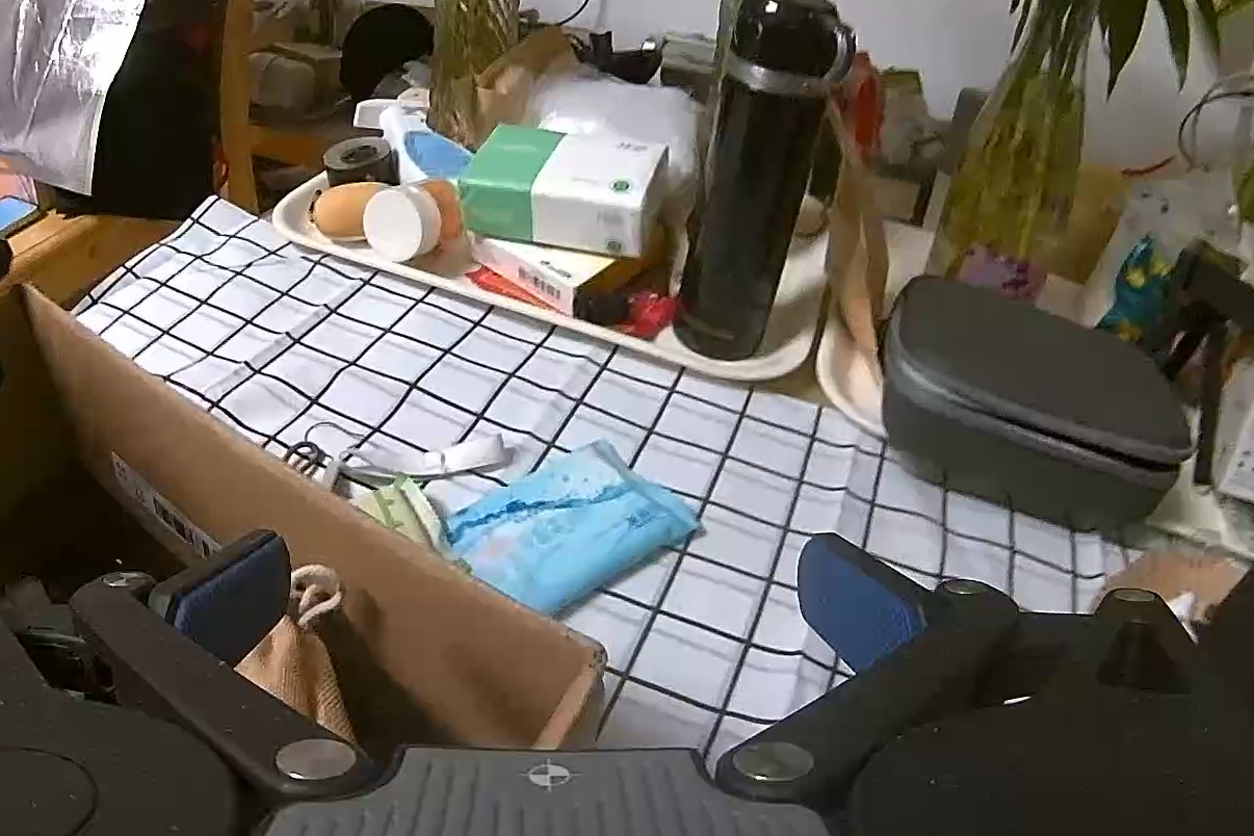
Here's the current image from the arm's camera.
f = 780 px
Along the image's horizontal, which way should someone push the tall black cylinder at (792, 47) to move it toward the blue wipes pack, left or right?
Left
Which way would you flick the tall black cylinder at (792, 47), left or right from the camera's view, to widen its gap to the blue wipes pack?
Right
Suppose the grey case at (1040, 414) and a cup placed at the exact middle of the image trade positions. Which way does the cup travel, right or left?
Right
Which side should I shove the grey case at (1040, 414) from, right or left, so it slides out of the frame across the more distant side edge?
Right
